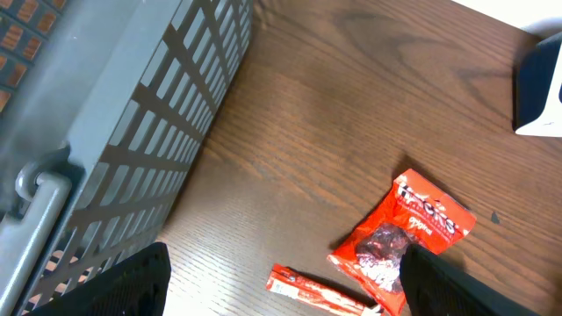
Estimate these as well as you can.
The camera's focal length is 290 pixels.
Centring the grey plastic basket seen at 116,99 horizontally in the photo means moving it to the right.
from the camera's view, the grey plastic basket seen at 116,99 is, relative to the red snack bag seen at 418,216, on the left.
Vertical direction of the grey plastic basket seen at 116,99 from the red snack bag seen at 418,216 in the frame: up
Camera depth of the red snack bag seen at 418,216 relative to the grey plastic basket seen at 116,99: farther.
